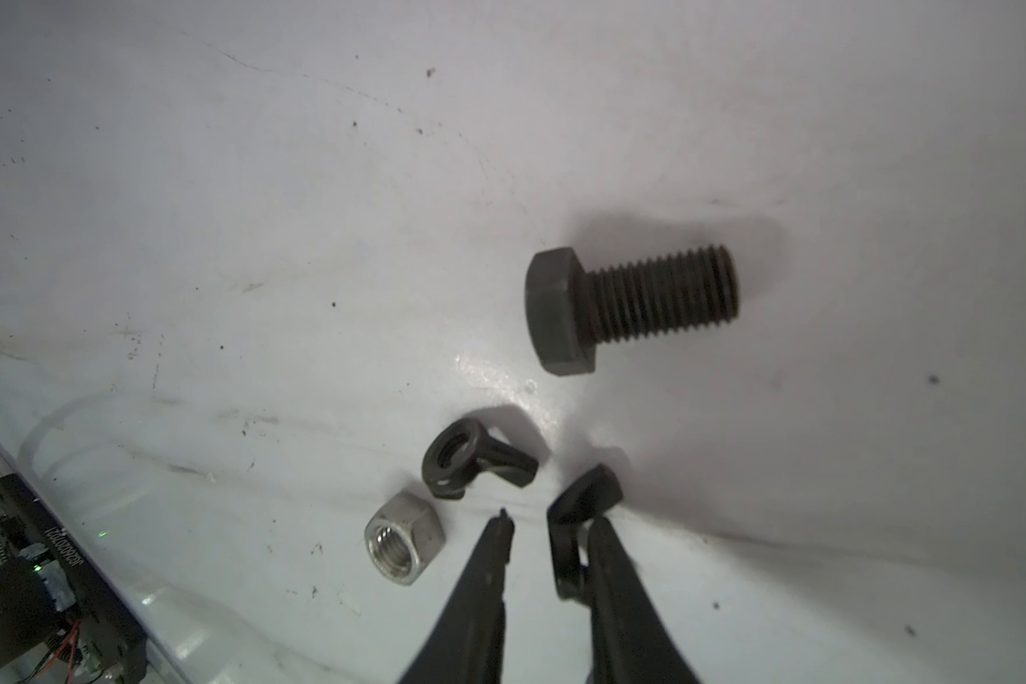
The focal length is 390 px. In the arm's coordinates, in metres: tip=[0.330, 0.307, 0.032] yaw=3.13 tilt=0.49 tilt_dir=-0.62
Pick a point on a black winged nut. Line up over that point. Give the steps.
Black winged nut: at (587, 491)
Going straight down, the gripper lands at: (554, 515)
Offset right in the picture ≈ 0.008 m
Offset up in the picture ≈ 0.008 m
Picture right, in the arm's axes = (cos(yaw), sin(yaw)) = (cos(3.13), sin(3.13)) = (-1.000, 0.012)
Picture up, in the arm's axes = (-sin(yaw), cos(yaw)) = (-0.012, -1.000)
Move = offset right · picture right + offset up · picture up = 0.008 · (-1.000, 0.012) + 0.008 · (-0.012, -1.000) = (-0.008, -0.008) m
Goal = tip + move = (0.330, 0.307) + (-0.008, -0.008) = (0.322, 0.299) m
Length of the move = √((-0.008)² + (-0.008)²) = 0.011 m
Lined up before moving (within 0.02 m)? 0.011 < 0.02, so yes
